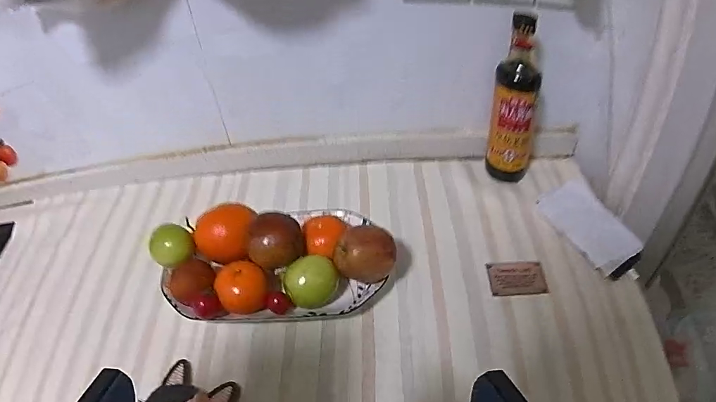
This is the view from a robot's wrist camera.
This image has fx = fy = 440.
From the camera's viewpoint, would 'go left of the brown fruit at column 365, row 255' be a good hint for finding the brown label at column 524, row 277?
no

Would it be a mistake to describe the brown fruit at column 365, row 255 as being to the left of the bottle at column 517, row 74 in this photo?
no

